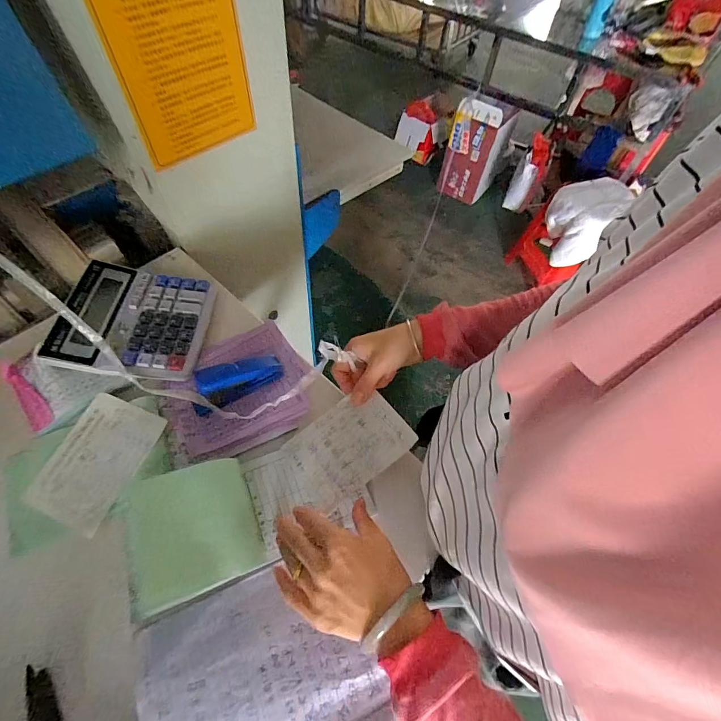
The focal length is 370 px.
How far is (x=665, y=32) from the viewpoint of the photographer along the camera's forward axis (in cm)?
144.1

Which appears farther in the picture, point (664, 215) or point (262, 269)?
point (262, 269)

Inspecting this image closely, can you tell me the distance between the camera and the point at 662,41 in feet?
4.672

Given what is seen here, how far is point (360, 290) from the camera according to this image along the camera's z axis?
5.637ft

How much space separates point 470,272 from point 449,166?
54.5 cm

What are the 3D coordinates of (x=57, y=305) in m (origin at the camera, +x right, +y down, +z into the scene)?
(-0.345, -0.062, 0.425)

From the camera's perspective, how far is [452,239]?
1858 millimetres

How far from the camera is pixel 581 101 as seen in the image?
219.7 centimetres

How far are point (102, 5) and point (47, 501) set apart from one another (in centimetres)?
48.2

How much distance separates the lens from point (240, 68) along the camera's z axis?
485mm

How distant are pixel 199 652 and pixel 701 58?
224.8 cm

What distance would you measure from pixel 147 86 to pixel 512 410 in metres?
0.503

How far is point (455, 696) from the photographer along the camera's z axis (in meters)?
0.254

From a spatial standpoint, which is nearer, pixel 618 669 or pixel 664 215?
pixel 618 669

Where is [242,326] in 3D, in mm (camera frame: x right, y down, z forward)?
(-158, -45, 501)

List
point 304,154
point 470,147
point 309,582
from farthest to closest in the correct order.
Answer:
point 470,147 → point 304,154 → point 309,582

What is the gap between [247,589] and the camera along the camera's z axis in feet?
1.178

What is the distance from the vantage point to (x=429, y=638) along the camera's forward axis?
0.273 m

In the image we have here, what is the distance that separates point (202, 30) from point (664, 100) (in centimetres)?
251.7

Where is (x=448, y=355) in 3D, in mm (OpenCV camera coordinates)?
(102, -6, 434)

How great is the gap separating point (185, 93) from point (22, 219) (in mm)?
303

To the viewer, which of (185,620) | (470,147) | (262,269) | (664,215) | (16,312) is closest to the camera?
(664,215)

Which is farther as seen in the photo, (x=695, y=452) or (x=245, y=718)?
(x=245, y=718)
